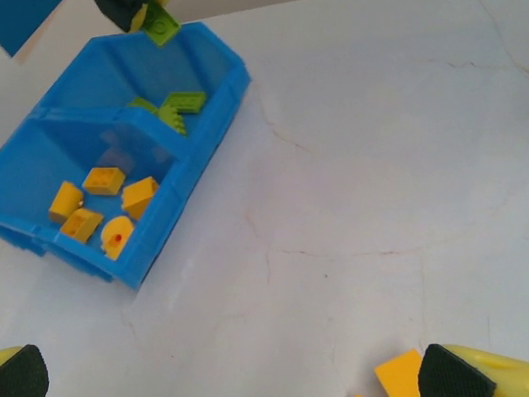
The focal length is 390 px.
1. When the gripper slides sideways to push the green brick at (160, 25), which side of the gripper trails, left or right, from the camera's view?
Right.
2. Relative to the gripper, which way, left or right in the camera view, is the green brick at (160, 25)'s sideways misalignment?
Left.
